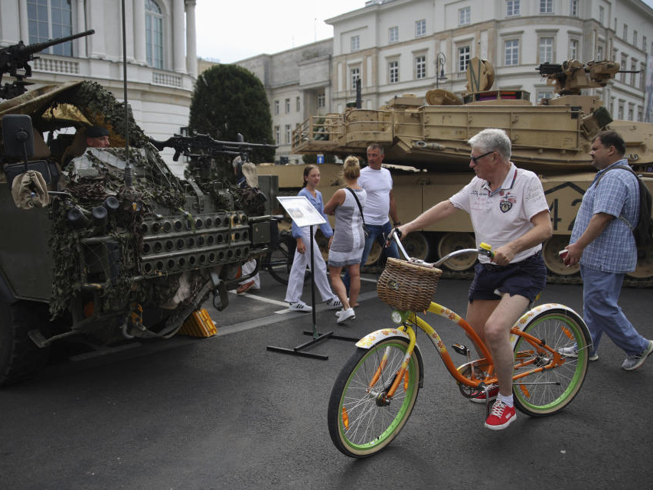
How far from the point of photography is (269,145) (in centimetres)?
630

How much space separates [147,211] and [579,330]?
3.17 meters

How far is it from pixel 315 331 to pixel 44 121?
3.57 meters

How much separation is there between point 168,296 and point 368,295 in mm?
4096

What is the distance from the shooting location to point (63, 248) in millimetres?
3760

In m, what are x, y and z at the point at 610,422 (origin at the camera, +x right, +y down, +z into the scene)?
(1.90, 1.19, 3.81)

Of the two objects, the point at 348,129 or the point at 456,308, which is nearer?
the point at 456,308

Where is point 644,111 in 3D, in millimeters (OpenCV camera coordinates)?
(28456, -11971, 51056)

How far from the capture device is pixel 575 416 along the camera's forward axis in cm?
391

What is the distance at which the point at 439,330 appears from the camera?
19.8ft

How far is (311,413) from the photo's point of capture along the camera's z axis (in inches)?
155

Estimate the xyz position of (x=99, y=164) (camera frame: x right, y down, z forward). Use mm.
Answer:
(-1841, -656, 4532)

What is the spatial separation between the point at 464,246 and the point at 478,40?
36685mm

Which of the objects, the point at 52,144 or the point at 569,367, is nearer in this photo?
the point at 569,367

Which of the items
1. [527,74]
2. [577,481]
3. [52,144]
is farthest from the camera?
[527,74]

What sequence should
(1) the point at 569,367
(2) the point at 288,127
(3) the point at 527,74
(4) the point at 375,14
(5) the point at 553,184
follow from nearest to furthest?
1. (1) the point at 569,367
2. (5) the point at 553,184
3. (3) the point at 527,74
4. (4) the point at 375,14
5. (2) the point at 288,127

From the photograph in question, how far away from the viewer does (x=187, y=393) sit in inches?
171

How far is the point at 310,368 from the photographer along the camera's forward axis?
488 cm

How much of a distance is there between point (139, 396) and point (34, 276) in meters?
1.18

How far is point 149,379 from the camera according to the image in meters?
4.65

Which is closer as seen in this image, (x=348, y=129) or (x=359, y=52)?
(x=348, y=129)

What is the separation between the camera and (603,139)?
4.62 m

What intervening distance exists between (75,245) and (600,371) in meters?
4.27
